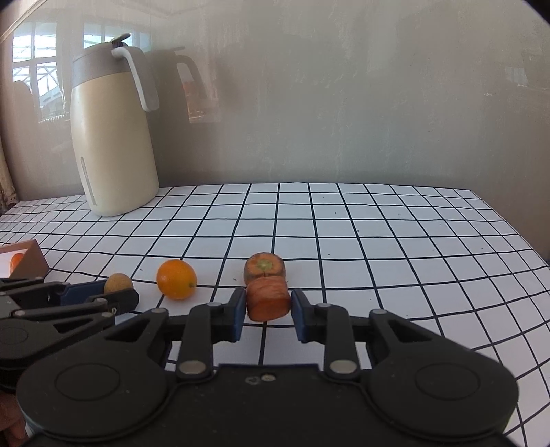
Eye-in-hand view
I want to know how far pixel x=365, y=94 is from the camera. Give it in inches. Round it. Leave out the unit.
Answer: 14
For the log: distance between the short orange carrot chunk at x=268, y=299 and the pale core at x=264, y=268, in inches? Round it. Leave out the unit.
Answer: 3
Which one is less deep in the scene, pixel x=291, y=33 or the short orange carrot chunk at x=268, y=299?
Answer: short orange carrot chunk at x=268, y=299
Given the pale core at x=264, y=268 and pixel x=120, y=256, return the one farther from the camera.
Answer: pixel x=120, y=256
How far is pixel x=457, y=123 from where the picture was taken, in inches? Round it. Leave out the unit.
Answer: 14
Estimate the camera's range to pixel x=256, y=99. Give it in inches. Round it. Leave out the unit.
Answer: 15
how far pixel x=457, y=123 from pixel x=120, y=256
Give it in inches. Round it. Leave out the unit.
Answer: 23
